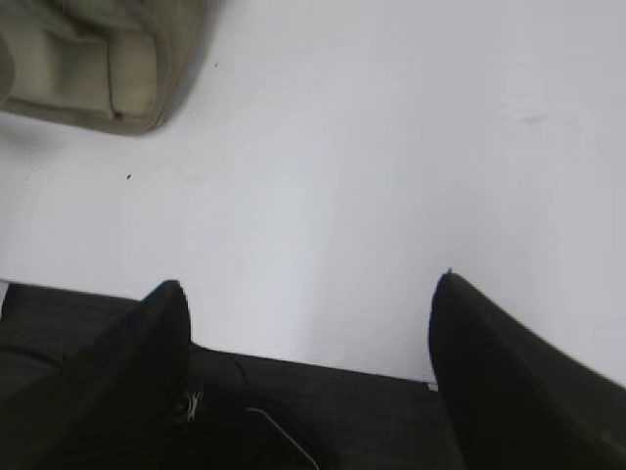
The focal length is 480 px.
how far should the hand go to the side and up or down to be in front of the bag at (99, 69)
I need it in inches. Leave out the unit. Positive means right and down.
=> (-4.3, -1.5)
How much further along its pointing direction must the tool tip go to reach the level of the bag at (99, 69)? I need it in inches. Leave out the unit.
=> 6.8
